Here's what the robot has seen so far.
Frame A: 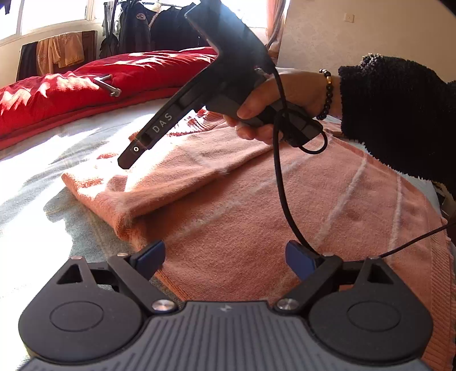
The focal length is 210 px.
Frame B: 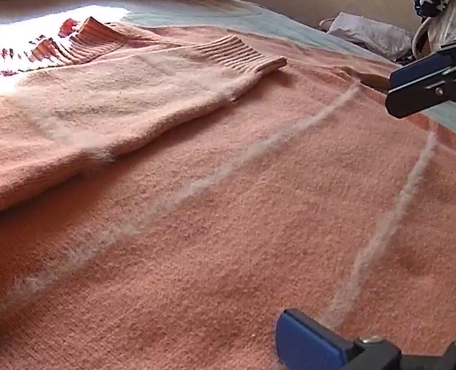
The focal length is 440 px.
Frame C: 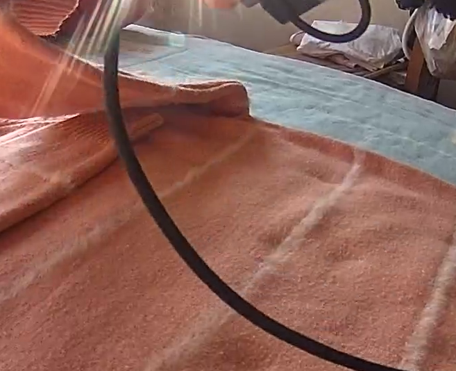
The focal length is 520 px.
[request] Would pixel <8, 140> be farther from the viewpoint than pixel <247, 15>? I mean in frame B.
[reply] No
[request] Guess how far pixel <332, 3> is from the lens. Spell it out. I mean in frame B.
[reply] One hundred seventy-two centimetres
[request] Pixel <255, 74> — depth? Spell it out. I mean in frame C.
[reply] Seventy centimetres
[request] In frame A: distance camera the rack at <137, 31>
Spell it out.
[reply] Ninety-eight centimetres
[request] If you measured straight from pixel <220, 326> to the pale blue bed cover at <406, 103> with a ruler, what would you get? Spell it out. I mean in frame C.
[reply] Fifty-five centimetres
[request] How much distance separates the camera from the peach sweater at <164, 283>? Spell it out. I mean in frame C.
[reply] Twenty-five centimetres
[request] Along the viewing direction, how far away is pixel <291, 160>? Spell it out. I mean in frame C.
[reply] Forty centimetres
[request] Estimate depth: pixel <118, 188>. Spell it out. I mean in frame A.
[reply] Twenty-two centimetres
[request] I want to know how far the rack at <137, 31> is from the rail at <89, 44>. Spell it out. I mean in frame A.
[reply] Forty-three centimetres
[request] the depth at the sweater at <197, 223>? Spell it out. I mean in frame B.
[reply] Nineteen centimetres
